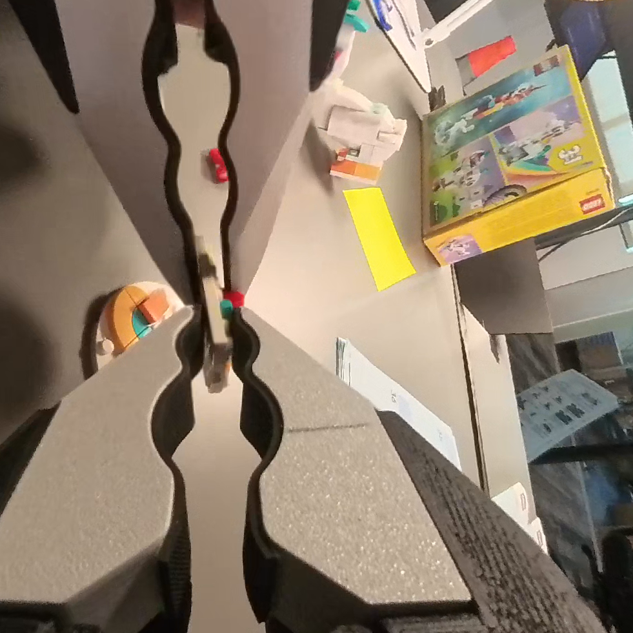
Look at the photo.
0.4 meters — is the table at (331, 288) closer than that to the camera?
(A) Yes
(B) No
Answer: (A) Yes
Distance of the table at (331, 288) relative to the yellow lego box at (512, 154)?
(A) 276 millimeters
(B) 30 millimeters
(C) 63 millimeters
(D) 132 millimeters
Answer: (A) 276 millimeters
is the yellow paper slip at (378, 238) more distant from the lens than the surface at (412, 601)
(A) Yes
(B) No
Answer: (A) Yes
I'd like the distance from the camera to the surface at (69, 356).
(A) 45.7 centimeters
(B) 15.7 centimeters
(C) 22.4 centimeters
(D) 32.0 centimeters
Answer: (B) 15.7 centimeters
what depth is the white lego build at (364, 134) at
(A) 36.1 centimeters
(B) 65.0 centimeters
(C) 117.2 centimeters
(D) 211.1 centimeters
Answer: (A) 36.1 centimeters
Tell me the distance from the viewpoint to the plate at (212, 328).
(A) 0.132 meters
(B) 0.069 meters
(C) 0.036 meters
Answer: (A) 0.132 meters
